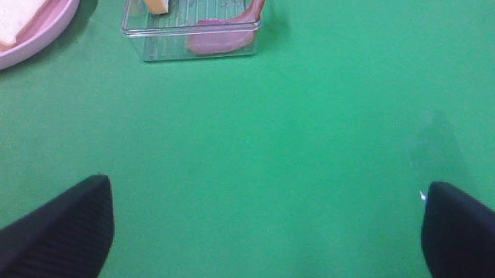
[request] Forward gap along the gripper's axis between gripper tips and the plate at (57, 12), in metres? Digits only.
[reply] 0.381
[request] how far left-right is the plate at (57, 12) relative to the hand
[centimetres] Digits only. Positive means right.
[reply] -22.9
